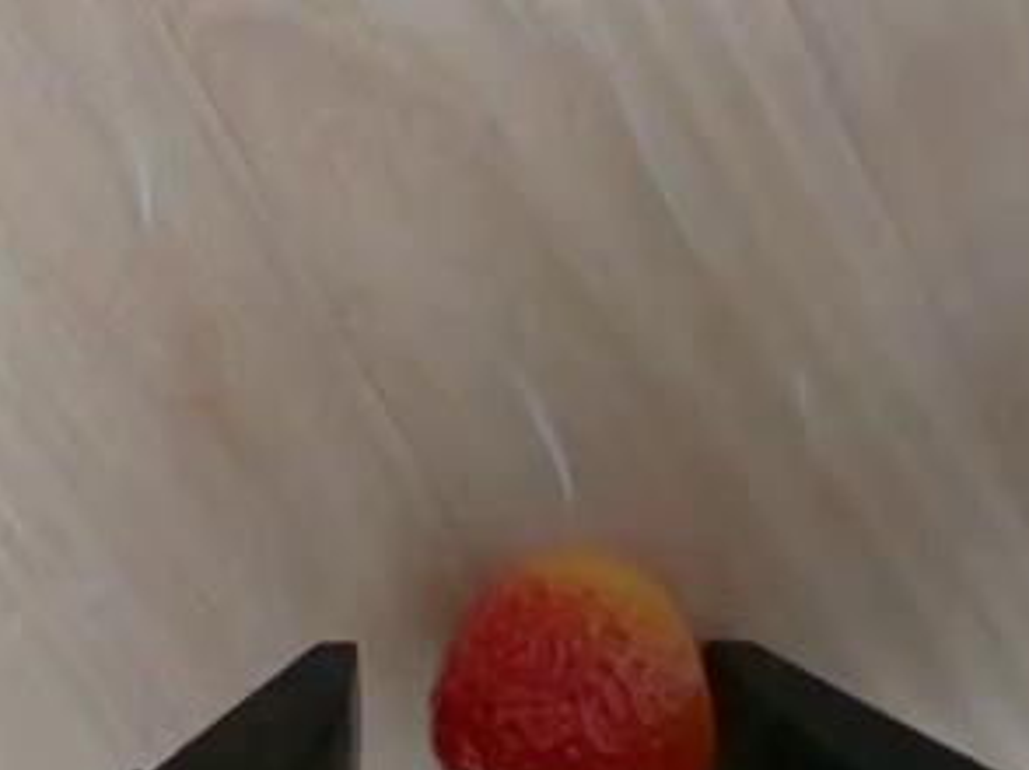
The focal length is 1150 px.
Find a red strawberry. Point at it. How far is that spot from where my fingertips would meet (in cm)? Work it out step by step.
Where the fingertips would meet: at (535, 690), depth: about 10.9 cm
Red strawberry: at (572, 726), depth: about 9.9 cm
Ahead = object depth - fingertip depth = 9.9 - 10.9 = -1.0 cm
Right of the fingertips: about 0.2 cm
Down from the fingertips: about 0.1 cm
Distance = sqrt(ahead^2 + right^2 + down^2) = sqrt((-1.0)^2 + 0.2^2 + 0.1^2) = 1.0 cm
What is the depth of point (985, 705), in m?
0.112
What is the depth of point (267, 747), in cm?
8.1
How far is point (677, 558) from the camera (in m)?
0.113
